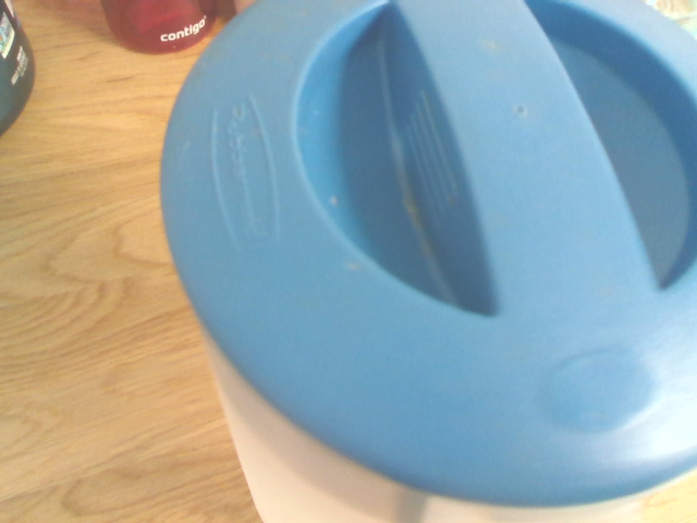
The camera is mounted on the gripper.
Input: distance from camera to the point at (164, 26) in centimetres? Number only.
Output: 43.3
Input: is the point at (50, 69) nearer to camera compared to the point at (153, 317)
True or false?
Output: False
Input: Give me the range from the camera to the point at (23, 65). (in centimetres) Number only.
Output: 39.0
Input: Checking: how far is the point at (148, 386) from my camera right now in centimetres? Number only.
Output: 34.1
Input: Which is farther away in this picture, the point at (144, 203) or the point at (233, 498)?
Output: point at (144, 203)
